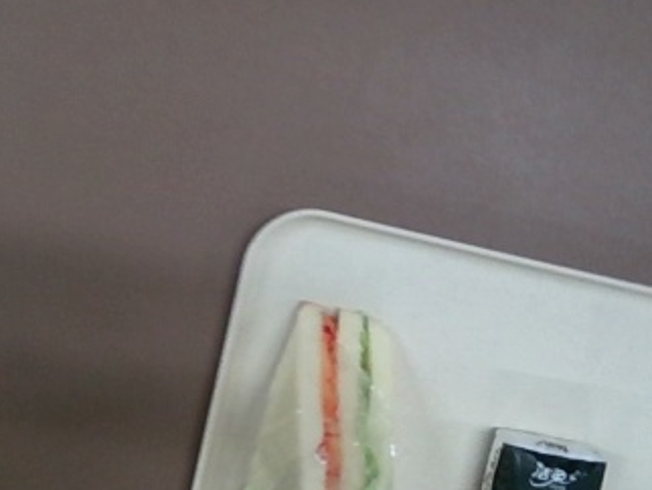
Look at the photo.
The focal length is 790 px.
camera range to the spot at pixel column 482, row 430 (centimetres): 41
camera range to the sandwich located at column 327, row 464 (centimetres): 39
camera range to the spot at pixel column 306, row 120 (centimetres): 40
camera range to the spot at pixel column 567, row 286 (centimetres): 41
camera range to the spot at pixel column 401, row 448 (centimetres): 41
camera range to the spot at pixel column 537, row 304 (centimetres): 41
